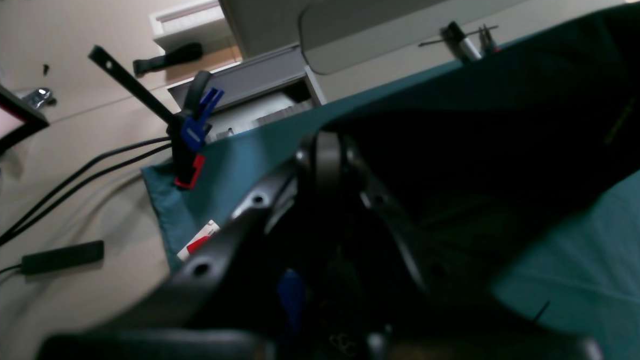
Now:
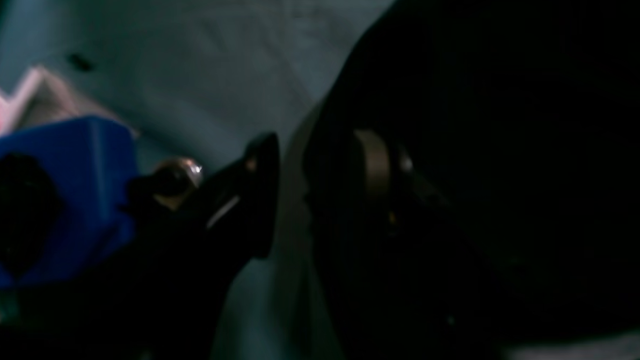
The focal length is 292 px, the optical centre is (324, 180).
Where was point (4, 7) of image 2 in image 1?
[219, 173]
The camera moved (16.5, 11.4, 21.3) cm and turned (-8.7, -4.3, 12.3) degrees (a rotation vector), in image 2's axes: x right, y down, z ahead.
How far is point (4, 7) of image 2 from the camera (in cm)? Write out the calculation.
Match in image 1: (219, 173)
Lens distortion: too large to triangulate
Depth by eye ~ 27.0 cm
